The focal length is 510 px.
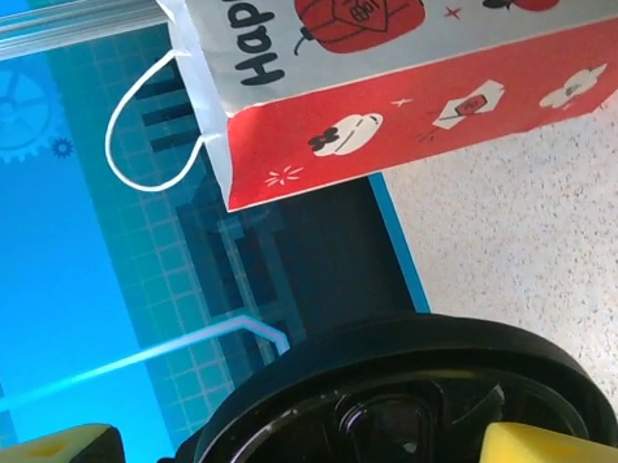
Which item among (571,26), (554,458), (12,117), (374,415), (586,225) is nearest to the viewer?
(554,458)

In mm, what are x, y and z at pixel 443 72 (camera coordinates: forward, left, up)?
(241, -62, 73)

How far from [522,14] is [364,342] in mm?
220

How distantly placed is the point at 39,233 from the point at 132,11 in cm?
36.2

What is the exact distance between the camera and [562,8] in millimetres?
248

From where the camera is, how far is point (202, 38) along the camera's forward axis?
0.217 meters

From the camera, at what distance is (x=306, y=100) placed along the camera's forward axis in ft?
0.725

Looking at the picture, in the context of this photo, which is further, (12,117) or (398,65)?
(12,117)

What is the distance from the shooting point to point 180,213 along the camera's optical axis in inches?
29.88

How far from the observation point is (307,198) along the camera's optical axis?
2.629 feet

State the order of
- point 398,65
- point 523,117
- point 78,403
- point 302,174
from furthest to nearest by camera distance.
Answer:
point 78,403, point 523,117, point 302,174, point 398,65

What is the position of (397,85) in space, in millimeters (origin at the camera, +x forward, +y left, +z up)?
(238, -40, 67)

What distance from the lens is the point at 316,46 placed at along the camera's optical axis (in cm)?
22.1

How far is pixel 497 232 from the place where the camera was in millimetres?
518

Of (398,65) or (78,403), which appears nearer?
(398,65)

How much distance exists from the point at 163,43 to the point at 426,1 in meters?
0.654

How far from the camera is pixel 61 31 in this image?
755 millimetres

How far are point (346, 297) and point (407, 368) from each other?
71.0cm

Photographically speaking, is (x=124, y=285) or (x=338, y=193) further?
(x=338, y=193)

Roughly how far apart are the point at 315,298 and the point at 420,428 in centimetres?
67.6

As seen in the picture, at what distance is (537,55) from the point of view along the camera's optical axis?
257 mm

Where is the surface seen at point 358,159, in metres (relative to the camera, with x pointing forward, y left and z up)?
(0.305, -0.029, 0.042)

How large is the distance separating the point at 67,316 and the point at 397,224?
0.501 meters
